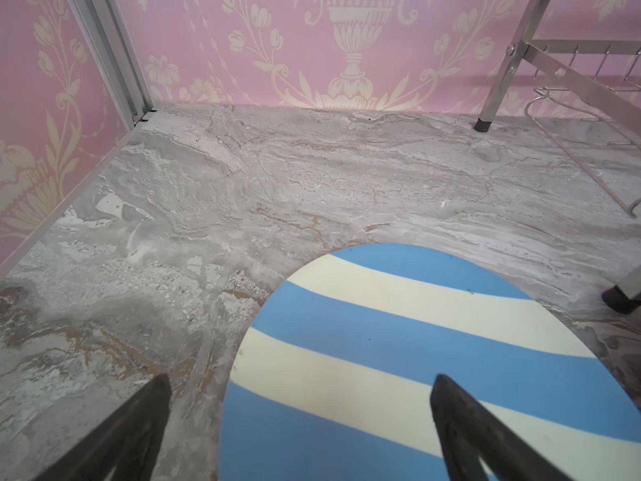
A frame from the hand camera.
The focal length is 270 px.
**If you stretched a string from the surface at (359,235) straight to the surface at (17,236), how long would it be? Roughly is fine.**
Estimated: 30 centimeters.

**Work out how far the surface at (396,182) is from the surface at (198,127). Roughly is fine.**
Looks like 25 centimeters.

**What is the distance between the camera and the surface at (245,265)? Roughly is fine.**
About 20 centimeters.

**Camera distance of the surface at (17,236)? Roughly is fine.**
I'd say 22 centimeters.

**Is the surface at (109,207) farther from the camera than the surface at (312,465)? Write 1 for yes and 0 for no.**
1

